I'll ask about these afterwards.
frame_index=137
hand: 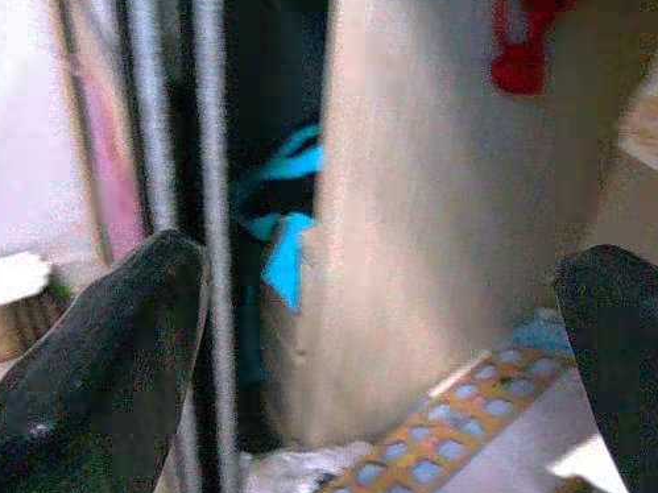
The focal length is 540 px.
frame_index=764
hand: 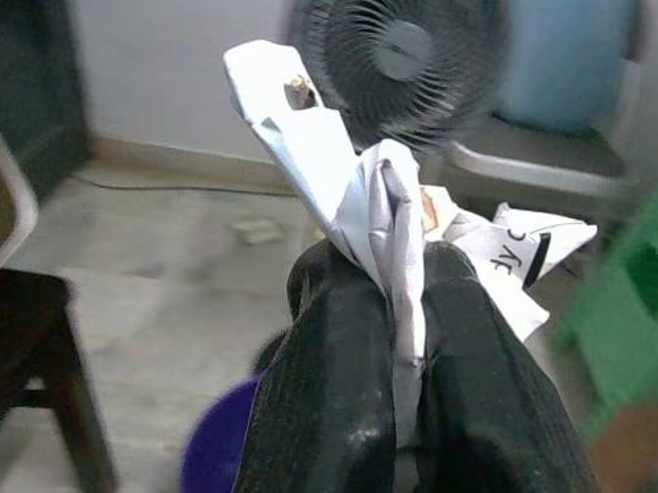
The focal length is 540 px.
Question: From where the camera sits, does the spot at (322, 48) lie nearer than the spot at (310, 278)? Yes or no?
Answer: no

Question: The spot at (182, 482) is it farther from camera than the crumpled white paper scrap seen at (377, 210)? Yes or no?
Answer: yes

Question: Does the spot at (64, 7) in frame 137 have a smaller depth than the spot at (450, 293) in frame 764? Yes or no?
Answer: no

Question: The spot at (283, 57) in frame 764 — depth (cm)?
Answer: 9.5 centimetres

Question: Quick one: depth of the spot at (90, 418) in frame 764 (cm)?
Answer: 74.1 centimetres

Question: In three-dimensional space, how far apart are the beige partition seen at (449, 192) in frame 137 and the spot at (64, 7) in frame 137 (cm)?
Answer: 80.4 centimetres

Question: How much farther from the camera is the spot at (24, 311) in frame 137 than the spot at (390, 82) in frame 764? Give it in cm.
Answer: 50.9 centimetres

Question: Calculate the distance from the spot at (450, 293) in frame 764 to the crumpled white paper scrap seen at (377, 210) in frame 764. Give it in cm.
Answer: 1.5 centimetres

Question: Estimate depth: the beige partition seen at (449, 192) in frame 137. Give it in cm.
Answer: 50.0 centimetres

